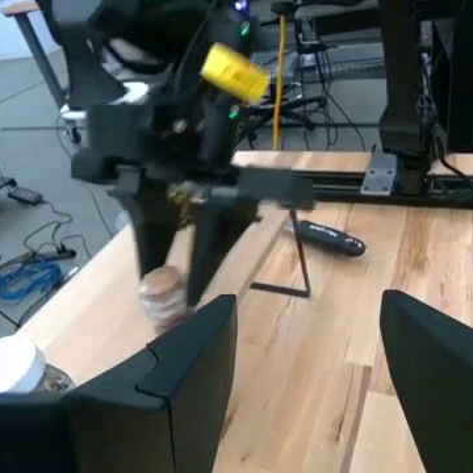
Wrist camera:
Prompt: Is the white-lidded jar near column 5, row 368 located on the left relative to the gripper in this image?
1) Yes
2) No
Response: 1

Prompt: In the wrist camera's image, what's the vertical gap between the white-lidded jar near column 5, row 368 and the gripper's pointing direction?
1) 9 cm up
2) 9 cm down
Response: 2

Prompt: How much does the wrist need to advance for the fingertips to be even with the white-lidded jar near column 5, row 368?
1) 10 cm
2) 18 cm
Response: 1

